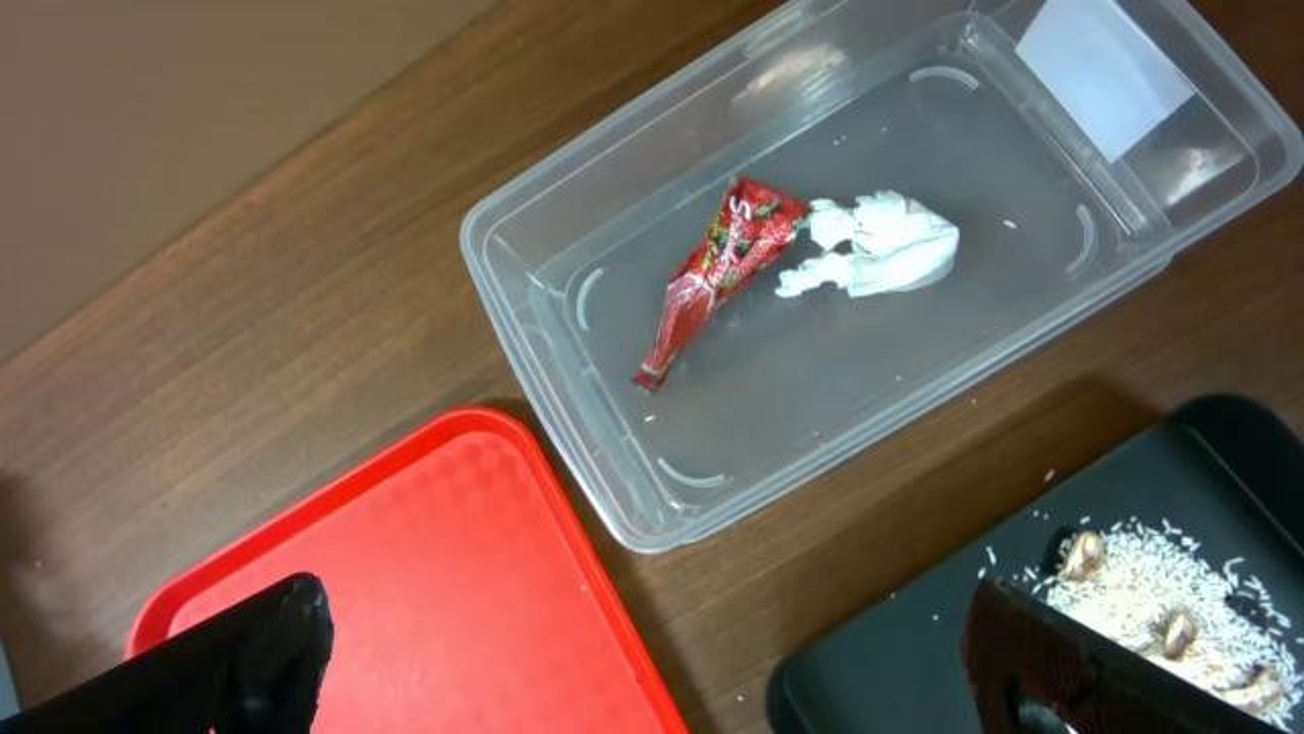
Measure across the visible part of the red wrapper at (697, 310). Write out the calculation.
True size ≈ 13.3 cm
Opposite edges: (647, 388), (775, 190)
Size in pixels = √((775 − 647)² + (388 − 190)²) = 236 px
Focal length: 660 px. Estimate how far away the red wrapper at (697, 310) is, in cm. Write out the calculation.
Distance = focal length × true size / size in pixels = 660 × 13.3 / 236 = 37.2 cm
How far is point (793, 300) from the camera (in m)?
0.38
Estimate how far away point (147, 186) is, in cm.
43.4
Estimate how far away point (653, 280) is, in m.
0.40
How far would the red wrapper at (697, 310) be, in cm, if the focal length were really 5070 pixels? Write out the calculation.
Distance = focal length × true size / size in pixels = 5070 × 13.3 / 236 = 285.7 cm
